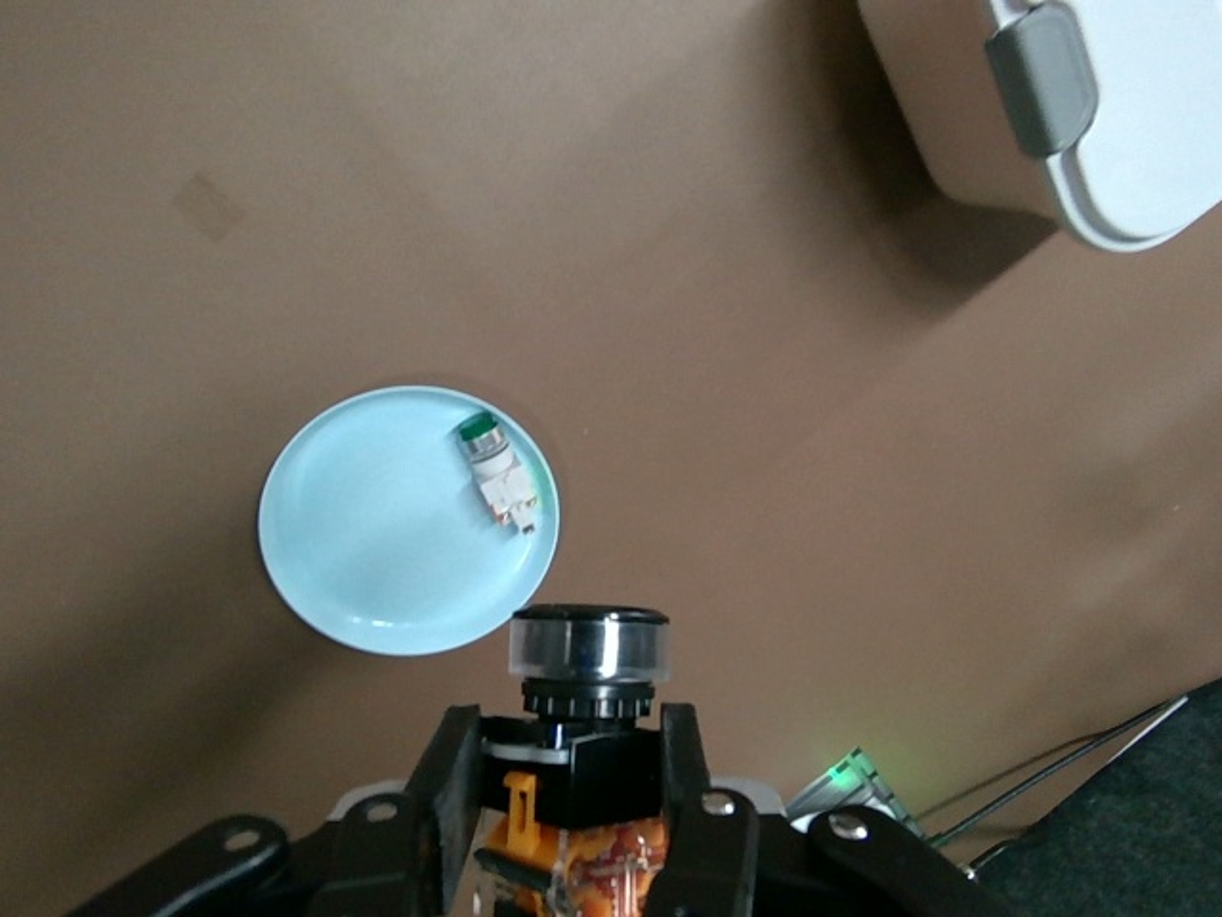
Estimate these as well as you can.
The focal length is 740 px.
Determine whether the light blue plate is narrower than 10 cm.
A) Yes B) No
-> B
